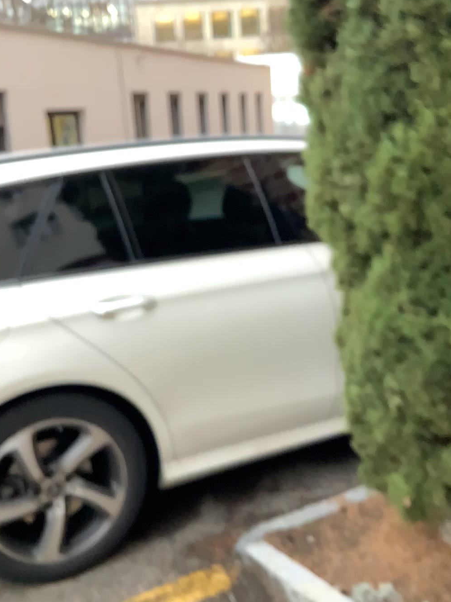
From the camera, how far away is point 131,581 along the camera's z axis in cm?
252

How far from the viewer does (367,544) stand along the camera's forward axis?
8.02 feet

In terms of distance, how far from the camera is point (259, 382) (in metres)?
2.80

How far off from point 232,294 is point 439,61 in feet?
4.26

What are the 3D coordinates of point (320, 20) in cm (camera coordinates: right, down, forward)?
(24, -72, 184)

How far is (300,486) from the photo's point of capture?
10.0 ft

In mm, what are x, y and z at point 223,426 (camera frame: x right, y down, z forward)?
(-10, 469, 2785)

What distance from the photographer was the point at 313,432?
9.63ft

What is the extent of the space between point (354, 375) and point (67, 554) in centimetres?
121

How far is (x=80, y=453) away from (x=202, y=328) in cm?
60

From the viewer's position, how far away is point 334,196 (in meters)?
2.04

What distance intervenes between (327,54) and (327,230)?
0.49 metres

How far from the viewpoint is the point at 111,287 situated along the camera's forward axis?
257 centimetres

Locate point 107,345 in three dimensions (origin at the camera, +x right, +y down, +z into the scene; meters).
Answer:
(-0.40, 0.15, 2.51)

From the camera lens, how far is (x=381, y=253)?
191 centimetres

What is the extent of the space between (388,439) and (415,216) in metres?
0.74

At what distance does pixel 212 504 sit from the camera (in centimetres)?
303
